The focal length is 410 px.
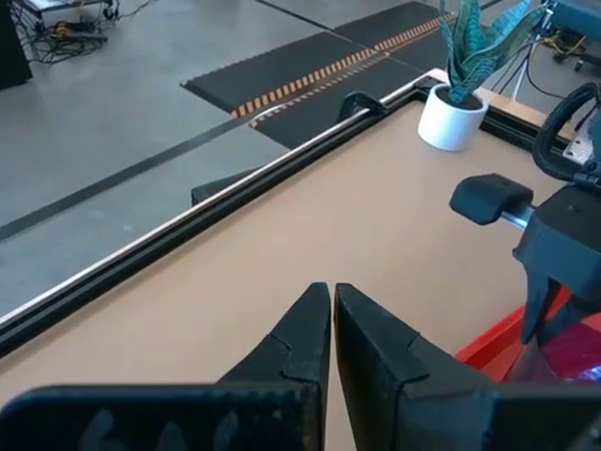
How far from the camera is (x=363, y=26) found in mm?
3630

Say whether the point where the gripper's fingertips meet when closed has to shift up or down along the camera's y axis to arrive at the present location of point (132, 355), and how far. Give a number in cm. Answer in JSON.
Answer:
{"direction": "down", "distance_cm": 10.9}

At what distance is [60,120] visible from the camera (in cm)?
219.8

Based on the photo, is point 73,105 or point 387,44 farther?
point 387,44

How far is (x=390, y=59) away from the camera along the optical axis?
3.19 m

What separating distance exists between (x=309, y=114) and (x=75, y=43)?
5.841 feet

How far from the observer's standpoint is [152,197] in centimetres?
185.4

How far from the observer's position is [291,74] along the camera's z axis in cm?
285.3

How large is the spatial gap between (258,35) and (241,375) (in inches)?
141.06

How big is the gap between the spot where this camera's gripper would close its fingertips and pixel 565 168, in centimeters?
22.8

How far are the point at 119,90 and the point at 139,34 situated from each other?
858mm

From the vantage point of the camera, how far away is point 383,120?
2.448 ft

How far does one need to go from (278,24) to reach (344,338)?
3835mm

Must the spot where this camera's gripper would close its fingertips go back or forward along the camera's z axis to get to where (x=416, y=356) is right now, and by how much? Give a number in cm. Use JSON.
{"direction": "back", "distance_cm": 4.4}

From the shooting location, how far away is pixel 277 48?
3.13m

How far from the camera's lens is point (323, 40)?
3.33 m

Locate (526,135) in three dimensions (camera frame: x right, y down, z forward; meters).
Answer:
(0.416, -0.165, 0.748)

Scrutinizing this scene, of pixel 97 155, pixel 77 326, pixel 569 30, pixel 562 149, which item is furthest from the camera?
pixel 97 155

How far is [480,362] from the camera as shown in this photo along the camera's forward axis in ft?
1.32

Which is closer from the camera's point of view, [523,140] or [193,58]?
[523,140]

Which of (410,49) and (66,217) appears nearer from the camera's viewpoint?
(66,217)

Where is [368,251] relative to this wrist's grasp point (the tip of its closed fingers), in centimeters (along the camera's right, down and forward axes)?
(7.9, 1.3, 41.4)

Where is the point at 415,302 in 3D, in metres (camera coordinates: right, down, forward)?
(0.134, 0.090, 0.475)

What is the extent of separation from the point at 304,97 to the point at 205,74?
69.2 cm

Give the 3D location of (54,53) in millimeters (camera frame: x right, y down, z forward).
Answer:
(-1660, -1161, 2697)

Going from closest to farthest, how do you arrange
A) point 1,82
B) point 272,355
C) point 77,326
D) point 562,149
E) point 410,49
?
point 272,355 → point 77,326 → point 562,149 → point 1,82 → point 410,49

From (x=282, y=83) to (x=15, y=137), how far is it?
5.240 feet
